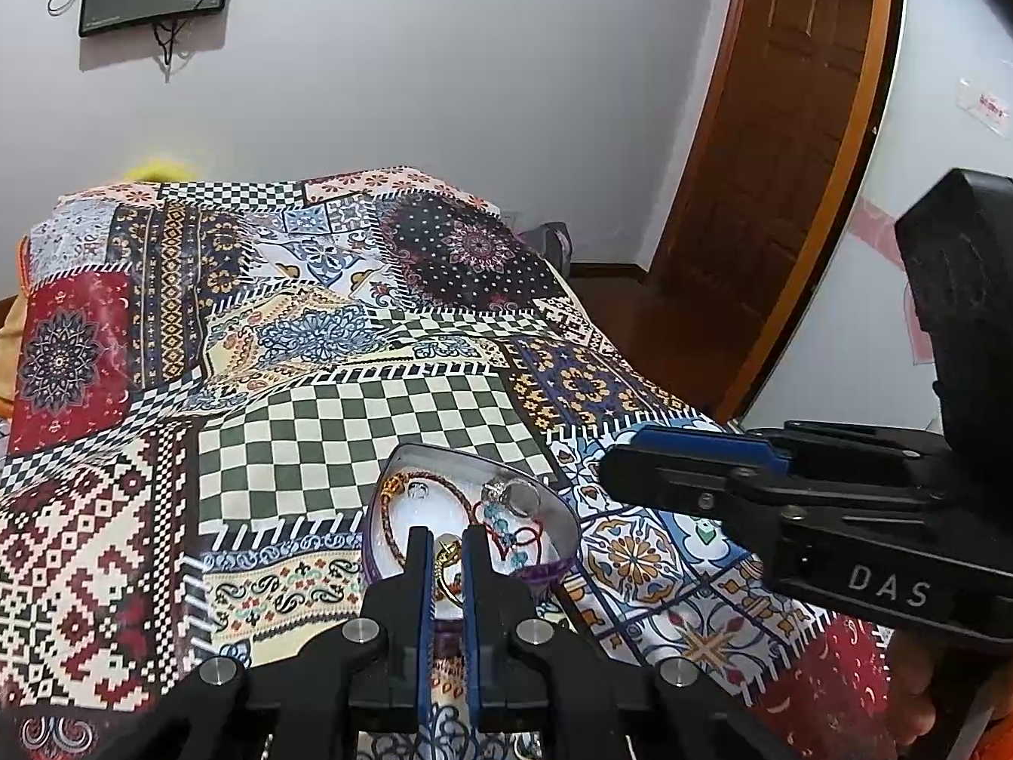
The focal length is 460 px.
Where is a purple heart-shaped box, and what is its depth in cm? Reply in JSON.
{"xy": [560, 522], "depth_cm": 21.3}
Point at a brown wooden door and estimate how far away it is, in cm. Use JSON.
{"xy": [774, 134], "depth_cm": 119.1}
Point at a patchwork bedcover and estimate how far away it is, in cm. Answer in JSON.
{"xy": [329, 451], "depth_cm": 25.4}
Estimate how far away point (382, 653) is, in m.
0.076
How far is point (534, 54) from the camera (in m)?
1.162
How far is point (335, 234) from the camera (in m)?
0.635
